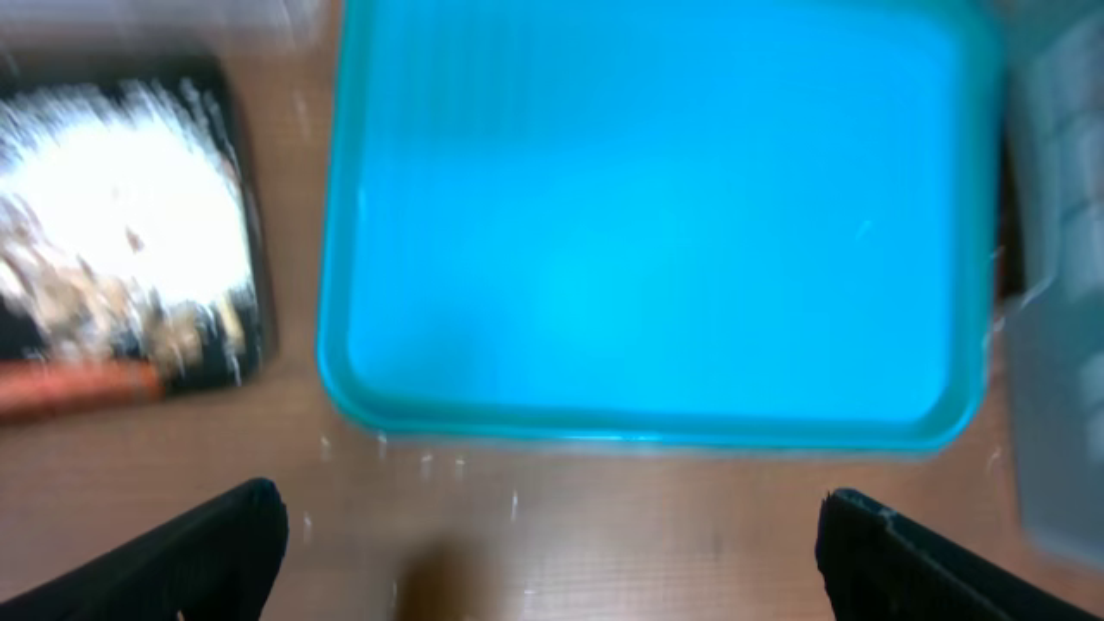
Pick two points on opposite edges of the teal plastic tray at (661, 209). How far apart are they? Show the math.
Physical size ≈ 41.4 cm
Opposite edges: (327, 214), (993, 226)
Size in pixels = sqrt((993 - 327)^2 + (226 - 214)^2) = 666 px
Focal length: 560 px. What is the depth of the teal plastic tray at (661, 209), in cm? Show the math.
Depth = focal length * physical size / size in pixels = 560 * 41.4 / 666 = 34.8 cm
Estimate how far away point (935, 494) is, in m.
0.366
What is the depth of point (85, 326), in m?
0.303
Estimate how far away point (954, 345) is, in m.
0.365
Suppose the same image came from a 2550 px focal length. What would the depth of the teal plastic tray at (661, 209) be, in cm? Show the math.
Depth = focal length * physical size / size in pixels = 2550 * 41.4 / 666 = 158.5 cm
